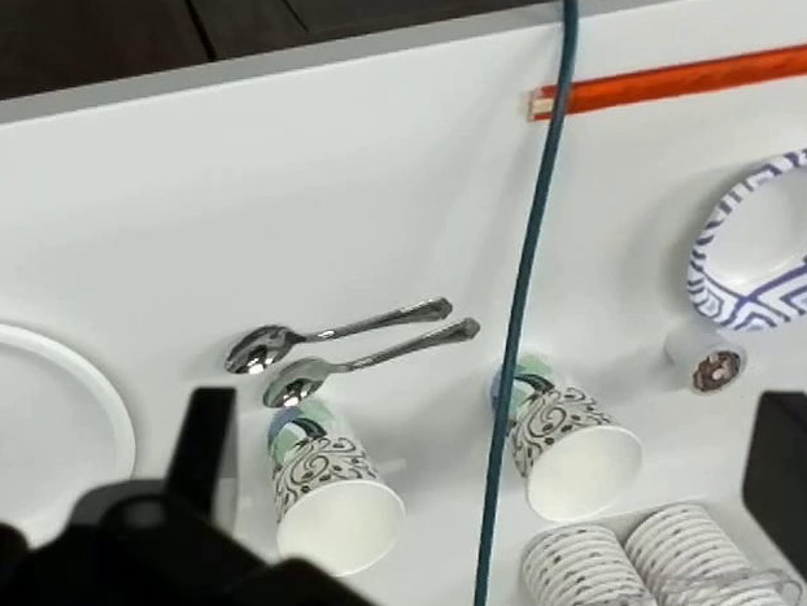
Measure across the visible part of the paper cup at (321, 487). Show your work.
Real span ≈ 7.3 cm
Edge pixels: (274, 491), (384, 483)
Span in the image = sqrt((384 - 274)^2 + (491 - 483)^2) = 110 px
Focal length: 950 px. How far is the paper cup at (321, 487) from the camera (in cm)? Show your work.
Distance from the camera = focal length * real span / span in the image = 950 * 7.3 / 110 = 63.0 cm
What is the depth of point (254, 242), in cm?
61.9
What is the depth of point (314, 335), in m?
0.670
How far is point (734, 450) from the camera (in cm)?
85.4
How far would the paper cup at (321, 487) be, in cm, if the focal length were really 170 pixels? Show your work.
Distance from the camera = focal length * real span / span in the image = 170 * 7.3 / 110 = 11.3 cm
